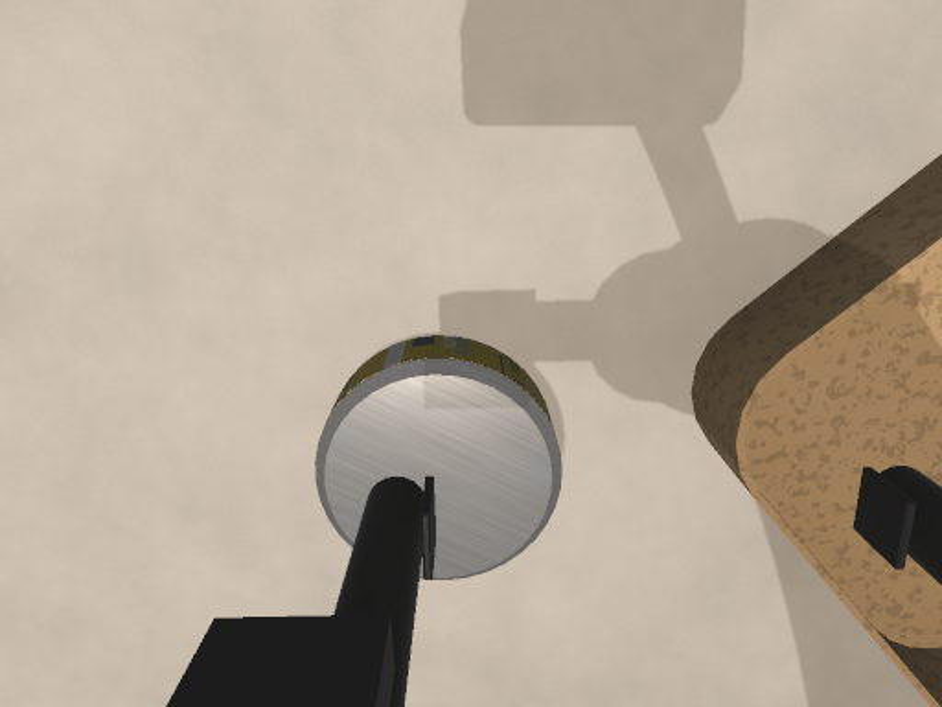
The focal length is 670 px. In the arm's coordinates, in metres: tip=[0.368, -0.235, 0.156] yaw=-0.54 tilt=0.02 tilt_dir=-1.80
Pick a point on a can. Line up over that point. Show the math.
Can: at (449, 437)
Spot straight below the gripper: (560, 329)
Gap right in the image ≈ -0.041 m
Gap up in the image ≈ -0.026 m
Image right, in the arm's axes = (cos(yaw), sin(yaw)) = (cos(-0.54), sin(-0.54)) = (0.858, -0.514)
Image up, in the arm's axes = (-sin(yaw), cos(yaw)) = (0.514, 0.858)
Move = gap right · image right + gap up · image up = -0.041 · (0.858, -0.514) + (-0.026) · (0.514, 0.858) = (-0.049, -0.001) m
Target = tip + move = (0.368, -0.235) + (-0.049, -0.001) = (0.319, -0.236) m
Length of the move = √((-0.049)² + (-0.001)²) = 0.049 m
Lined up before moving (within 0.02 m)? 0.049 ≥ 0.02, so no
